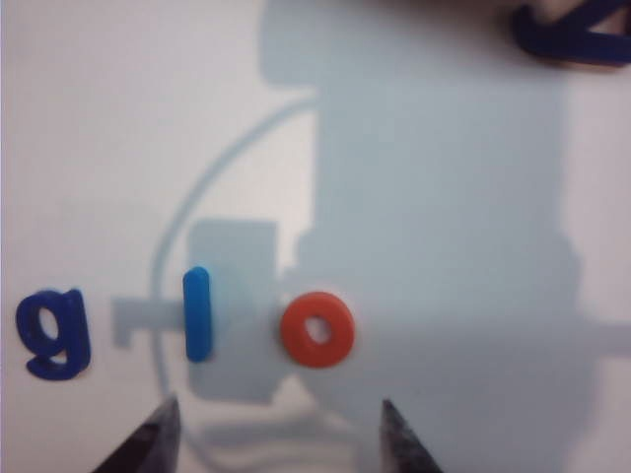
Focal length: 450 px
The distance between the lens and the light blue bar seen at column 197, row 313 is 15.2 cm.
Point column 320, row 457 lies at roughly 16.3 cm from the camera.
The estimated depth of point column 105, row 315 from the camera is 16.1 cm.
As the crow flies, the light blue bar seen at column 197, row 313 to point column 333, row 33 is 10.1 cm.
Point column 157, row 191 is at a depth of 15.2 cm.
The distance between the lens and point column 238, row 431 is 16.5 cm.
